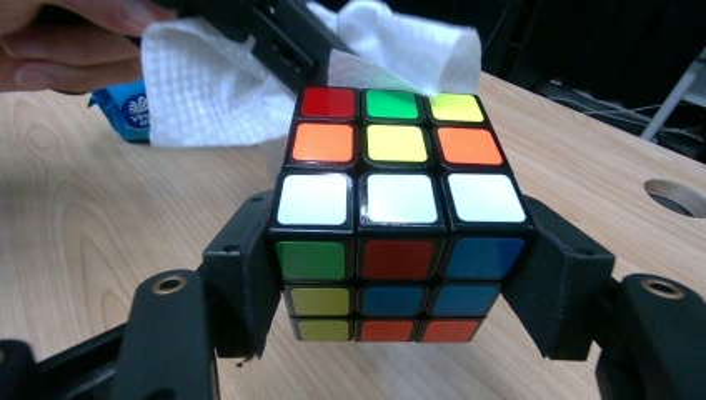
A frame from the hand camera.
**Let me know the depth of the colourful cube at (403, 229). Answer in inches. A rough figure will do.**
The depth is 3 in.

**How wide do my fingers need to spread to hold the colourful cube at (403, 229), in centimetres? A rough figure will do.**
Maybe 6 cm.

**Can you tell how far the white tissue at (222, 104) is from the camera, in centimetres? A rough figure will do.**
About 13 cm.

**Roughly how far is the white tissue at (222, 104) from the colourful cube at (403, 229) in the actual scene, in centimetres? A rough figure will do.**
I'd say 9 cm.

